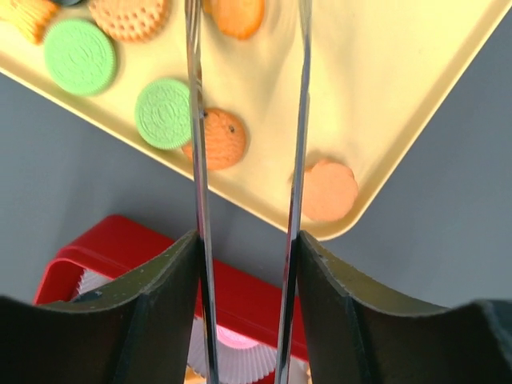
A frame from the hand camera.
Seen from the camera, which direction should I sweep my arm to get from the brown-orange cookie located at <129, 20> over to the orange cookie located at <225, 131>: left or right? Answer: right
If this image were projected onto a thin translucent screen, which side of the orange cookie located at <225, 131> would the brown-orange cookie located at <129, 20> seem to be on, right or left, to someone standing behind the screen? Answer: right
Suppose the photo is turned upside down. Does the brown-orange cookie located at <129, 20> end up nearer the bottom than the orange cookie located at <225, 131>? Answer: yes
